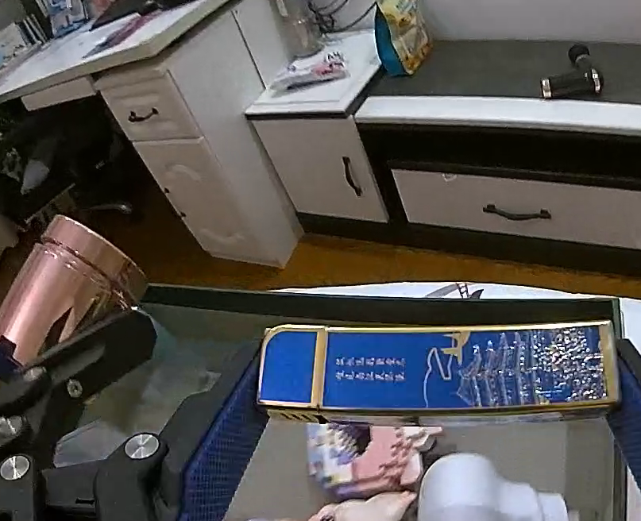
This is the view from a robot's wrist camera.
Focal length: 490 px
1. Find the distance between pixel <507, 135> and the camera. In meters, please.
0.896 meters.
2. Find the distance between pixel <353, 227> and the camera. In meters, please.
1.344 meters.
3. What's the distance to pixel <214, 430> from the camera position, in meters?
0.085 meters.
4. distance from pixel <60, 273> to pixel <370, 507>, in meters?
0.139 meters.
5. Quick check: how far is pixel <612, 415> from pixel <214, 430>, in meters?
0.082 meters.
6. Check which of pixel <612, 415> and pixel <60, 273> is farther from the camera.
Pixel <60, 273>.
